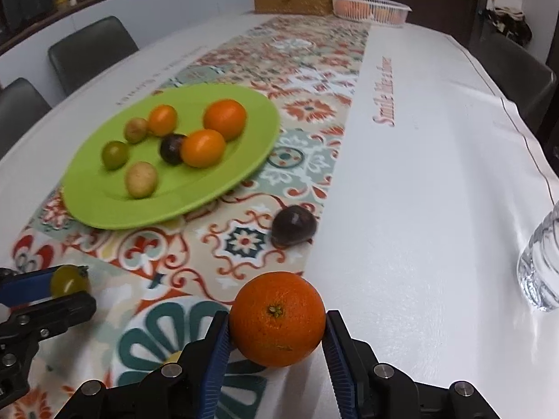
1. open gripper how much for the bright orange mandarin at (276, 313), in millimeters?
about 39mm
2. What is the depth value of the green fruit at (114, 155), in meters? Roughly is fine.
about 0.22m
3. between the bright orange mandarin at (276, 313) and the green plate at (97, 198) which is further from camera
the green plate
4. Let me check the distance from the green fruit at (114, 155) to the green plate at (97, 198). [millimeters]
about 48mm
